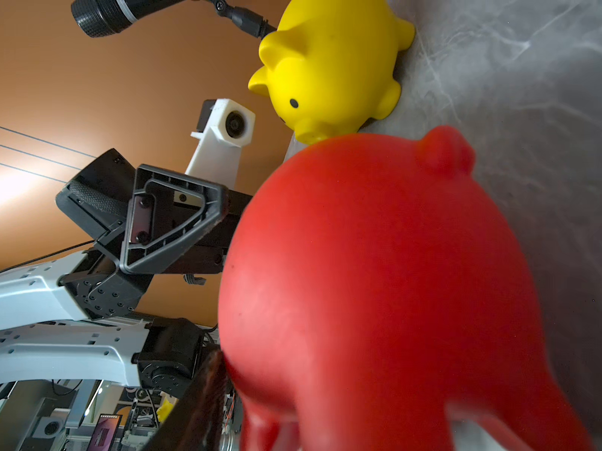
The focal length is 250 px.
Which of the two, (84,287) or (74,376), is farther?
(74,376)

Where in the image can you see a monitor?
(103, 429)

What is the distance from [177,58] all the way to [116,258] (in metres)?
0.423

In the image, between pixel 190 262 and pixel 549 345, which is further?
pixel 190 262

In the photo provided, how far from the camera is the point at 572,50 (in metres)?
0.103

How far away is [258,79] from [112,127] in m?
0.478

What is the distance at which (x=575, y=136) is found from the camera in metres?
0.095

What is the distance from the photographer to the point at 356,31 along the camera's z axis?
17.1cm

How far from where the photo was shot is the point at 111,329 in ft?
1.110

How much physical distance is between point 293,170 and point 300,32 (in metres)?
0.140

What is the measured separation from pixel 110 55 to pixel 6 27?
0.543 ft

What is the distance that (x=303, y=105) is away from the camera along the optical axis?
18.8cm

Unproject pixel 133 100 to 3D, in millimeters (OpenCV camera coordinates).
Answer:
(-349, -242, 497)

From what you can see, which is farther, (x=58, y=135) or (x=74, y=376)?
(x=58, y=135)

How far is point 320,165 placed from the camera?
0.242ft

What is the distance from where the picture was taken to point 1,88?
442 millimetres

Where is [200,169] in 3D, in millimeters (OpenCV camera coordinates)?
(-88, -46, 214)

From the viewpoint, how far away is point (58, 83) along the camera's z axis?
0.459 metres
